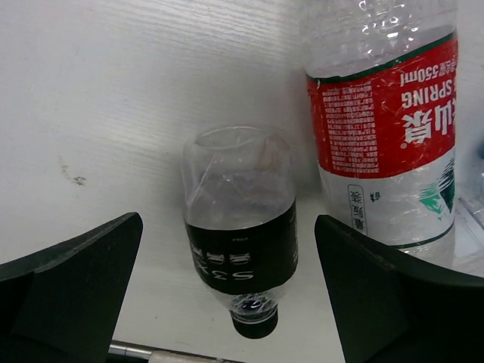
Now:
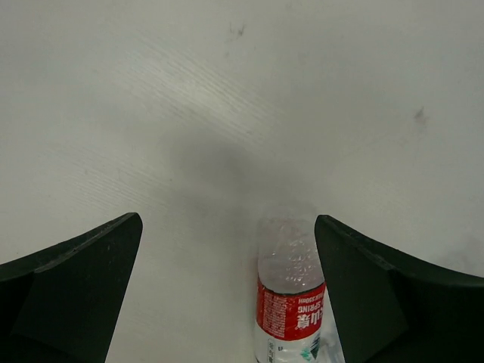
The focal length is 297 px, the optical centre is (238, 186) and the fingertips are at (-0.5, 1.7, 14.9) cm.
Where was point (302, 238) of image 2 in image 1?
out of view
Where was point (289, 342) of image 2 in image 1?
[391, 179]
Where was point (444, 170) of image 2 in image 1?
out of view
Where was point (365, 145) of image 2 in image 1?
out of view
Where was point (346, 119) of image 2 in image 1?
out of view
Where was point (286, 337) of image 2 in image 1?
[385, 170]
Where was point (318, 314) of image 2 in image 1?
[448, 113]
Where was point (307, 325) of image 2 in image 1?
[427, 136]
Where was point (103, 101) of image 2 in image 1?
out of view
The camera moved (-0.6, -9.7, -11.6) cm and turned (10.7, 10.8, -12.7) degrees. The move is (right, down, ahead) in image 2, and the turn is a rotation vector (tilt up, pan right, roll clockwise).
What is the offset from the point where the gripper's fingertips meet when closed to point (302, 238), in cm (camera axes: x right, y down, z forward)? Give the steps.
In image 1: out of view, so can't triangulate
Depth by eye ≈ 27.1 cm
Right of the camera = (x - centre x) * depth / focal length = (302 - 238) * 27.1 / 297 = 5.8 cm
Down from the camera = (y - centre y) * depth / focal length = (238 - 186) * 27.1 / 297 = 4.7 cm
From the fingertips = (right, down, depth) - fingertips = (5.8, 4.7, 27.1) - (-0.5, 1.7, 14.9) = (6.3, 3.0, 12.2) cm
Between the fingers? no
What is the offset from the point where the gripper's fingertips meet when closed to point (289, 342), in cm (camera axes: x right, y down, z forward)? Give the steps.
In image 1: (391, 179)
Lens distortion: small
Without the rotation = (391, 179) rotated by (-10.7, -10.8, 12.7) degrees = (321, 259)
Disparity in y = 259 - 342 = -83 px
Pixels from centre = 259 - 186 = 73 px
Depth = (focal length * move down - pixels from centre * move ahead) / disparity = (297 * (-9.7) - 73 * (-11.6)) / (-83) = (-2880.9 - (-846.8)) / (-83) = -2034.1 / (-83) = 24.5 cm
Right of the camera = (x - centre x) * depth / focal length = (289 - 238) * 24.5 / 297 = 4.2 cm
Down from the camera = (y - centre y) * depth / focal length = (342 - 186) * 24.5 / 297 = 12.9 cm
From the fingertips = (right, down, depth) - fingertips = (4.2, 12.9, 24.5) - (-0.5, 1.7, 14.9) = (4.7, 11.2, 9.6) cm
Between the fingers? no
